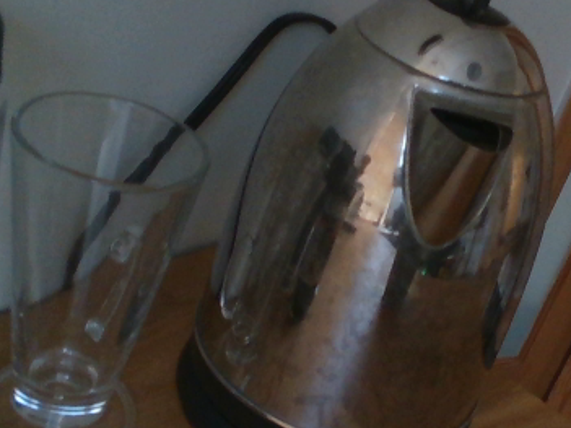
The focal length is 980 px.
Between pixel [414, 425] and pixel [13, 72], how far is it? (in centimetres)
Straight line: 22.3 cm.
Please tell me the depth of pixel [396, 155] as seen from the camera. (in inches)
Roughly 14.4 in from the viewpoint.
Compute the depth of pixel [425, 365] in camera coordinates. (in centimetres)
40.8 cm, roughly.
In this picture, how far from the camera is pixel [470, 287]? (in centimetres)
About 39.6 cm.
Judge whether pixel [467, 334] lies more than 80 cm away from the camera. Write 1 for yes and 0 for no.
0
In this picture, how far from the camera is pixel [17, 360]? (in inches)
It's roughly 16.1 in from the lens.
